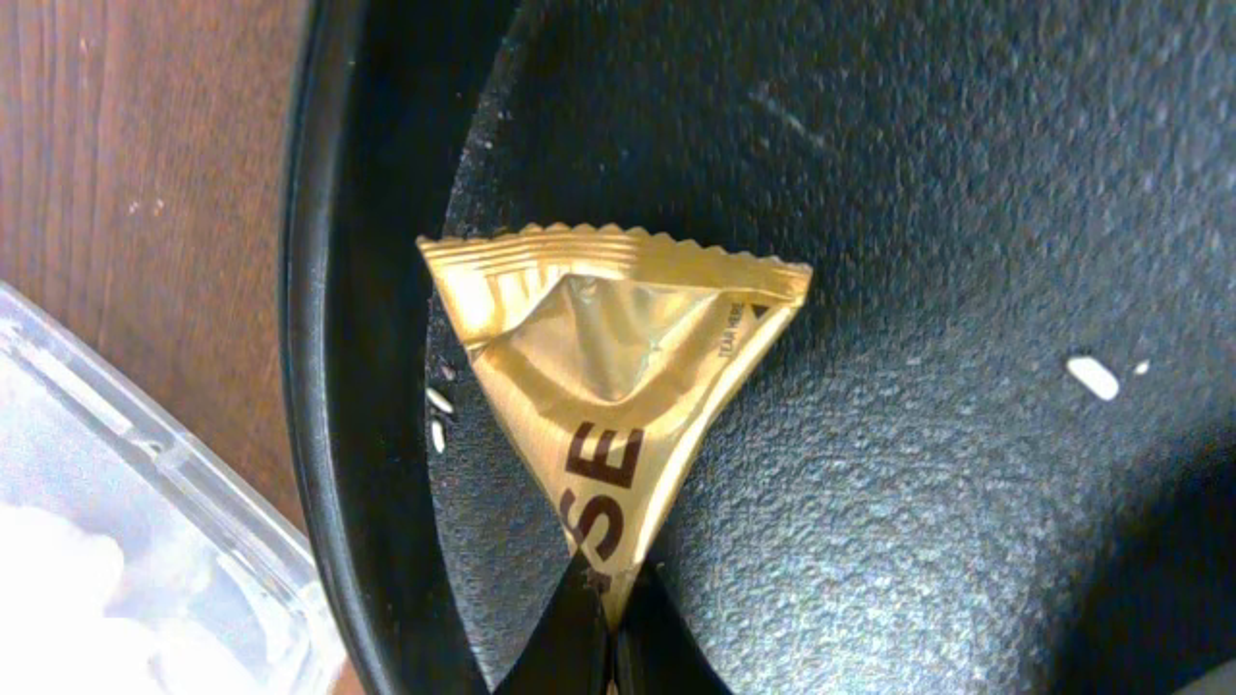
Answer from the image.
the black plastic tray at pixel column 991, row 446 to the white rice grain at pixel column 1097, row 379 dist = 16mm
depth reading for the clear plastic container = 182mm
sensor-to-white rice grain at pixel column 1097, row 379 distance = 79mm
